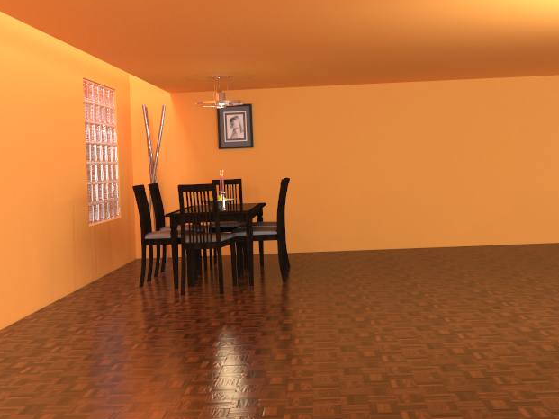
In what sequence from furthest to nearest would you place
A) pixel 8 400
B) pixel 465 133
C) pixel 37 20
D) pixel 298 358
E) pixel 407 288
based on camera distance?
1. pixel 465 133
2. pixel 407 288
3. pixel 37 20
4. pixel 298 358
5. pixel 8 400

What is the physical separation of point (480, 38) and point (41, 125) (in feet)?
10.2

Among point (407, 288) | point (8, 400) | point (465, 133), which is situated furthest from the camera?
point (465, 133)

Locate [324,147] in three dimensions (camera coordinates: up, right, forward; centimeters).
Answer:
(64, 47, 823)

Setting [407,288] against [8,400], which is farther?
[407,288]

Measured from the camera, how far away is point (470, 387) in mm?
3203

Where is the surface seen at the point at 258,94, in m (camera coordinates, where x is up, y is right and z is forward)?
(1.19, -0.21, 8.23)

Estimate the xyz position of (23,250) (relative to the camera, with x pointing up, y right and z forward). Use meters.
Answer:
(-0.26, -1.66, 5.22)

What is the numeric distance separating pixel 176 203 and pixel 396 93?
255 cm

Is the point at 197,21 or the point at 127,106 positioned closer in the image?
the point at 197,21

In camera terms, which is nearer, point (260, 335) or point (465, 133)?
point (260, 335)

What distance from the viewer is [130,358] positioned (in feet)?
13.0

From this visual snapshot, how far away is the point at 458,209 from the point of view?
8202 mm

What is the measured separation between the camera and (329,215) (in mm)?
8265

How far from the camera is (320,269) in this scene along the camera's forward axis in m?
6.92

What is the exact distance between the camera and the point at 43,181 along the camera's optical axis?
5.62m

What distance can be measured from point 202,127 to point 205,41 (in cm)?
329

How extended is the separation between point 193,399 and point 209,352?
81cm

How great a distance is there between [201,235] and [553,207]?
4096 mm

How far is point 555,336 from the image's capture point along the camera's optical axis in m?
4.01

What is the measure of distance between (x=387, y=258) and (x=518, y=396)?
443 centimetres

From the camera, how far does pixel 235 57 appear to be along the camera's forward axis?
5811 millimetres

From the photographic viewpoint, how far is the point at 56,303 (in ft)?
18.7
